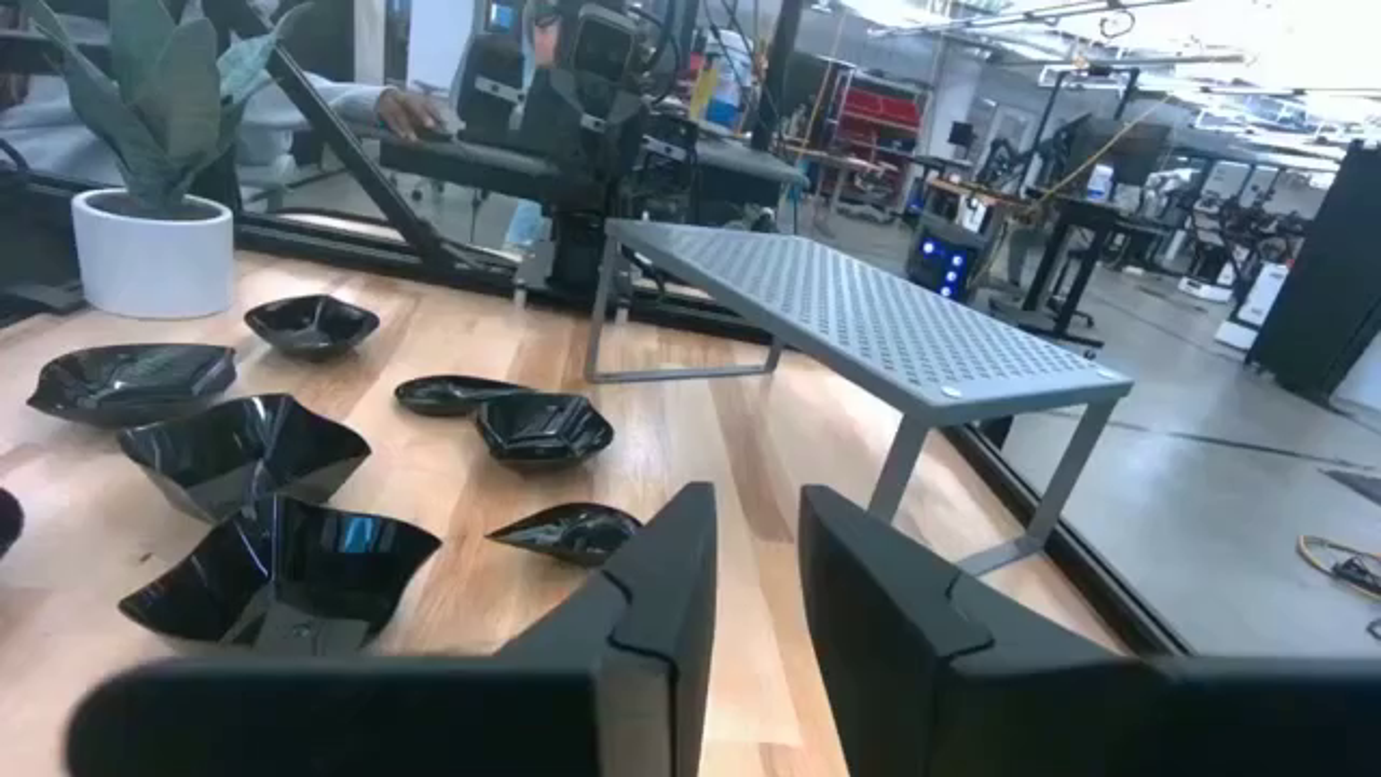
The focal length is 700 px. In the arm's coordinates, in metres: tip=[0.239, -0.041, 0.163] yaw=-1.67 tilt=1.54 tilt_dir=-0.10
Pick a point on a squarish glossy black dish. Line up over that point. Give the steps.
Squarish glossy black dish: at (231, 454)
Spot straight below the gripper: below the image
Offset right in the image ≈ -0.216 m
Offset up in the image ≈ 0.226 m
Image right, in the arm's axes = (cos(yaw), sin(yaw)) = (cos(-1.67), sin(-1.67)) = (-0.099, -0.995)
Image up, in the arm's axes = (-sin(yaw), cos(yaw)) = (0.995, -0.099)
Move = offset right * image right + offset up * image up = -0.216 * (-0.099, -0.995) + 0.226 * (0.995, -0.099) = (0.246, 0.193) m
Target = tip + move = (0.239, -0.041) + (0.246, 0.193) = (0.485, 0.152) m
Distance to move = sqrt(0.246^2 + 0.193^2) = 0.313 m
Lined up already (within 0.02 m)? 0.313 >= 0.02, so no
